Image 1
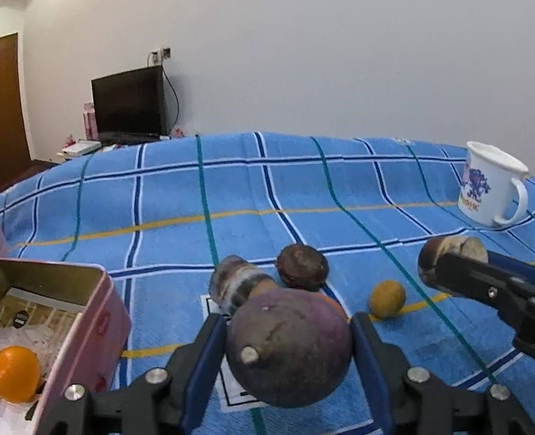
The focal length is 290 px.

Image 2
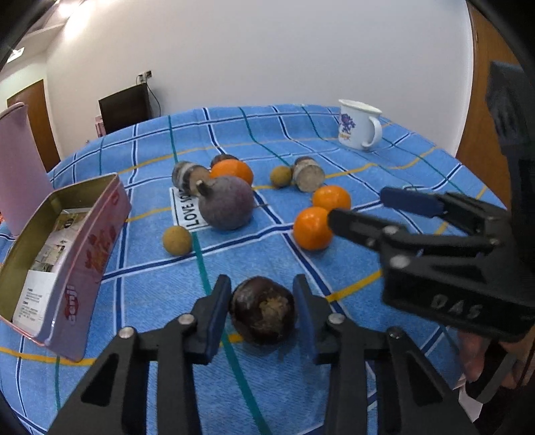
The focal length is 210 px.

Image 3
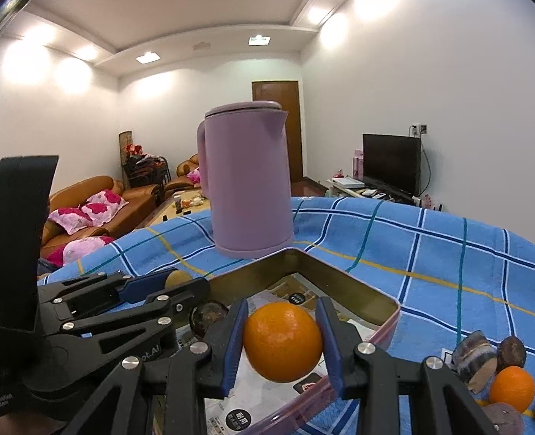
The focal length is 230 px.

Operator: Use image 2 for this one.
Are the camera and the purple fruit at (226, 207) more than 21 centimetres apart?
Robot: No
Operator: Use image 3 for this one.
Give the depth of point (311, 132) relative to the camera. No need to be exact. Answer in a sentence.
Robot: Point (311, 132) sits about 389 centimetres away.
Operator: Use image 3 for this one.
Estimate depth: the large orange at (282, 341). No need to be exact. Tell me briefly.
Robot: Maybe 8 centimetres.
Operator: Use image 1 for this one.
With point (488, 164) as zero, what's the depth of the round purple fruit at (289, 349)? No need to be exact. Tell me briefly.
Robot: -20 centimetres, approximately.
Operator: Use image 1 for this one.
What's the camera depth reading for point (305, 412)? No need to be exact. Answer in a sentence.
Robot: I'd estimate 13 centimetres.
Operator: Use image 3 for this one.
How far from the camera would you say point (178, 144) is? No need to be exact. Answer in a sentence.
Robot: Point (178, 144) sits about 399 centimetres away.
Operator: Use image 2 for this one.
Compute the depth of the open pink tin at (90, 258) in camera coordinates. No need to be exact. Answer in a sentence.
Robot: The open pink tin at (90, 258) sits about 13 centimetres away.
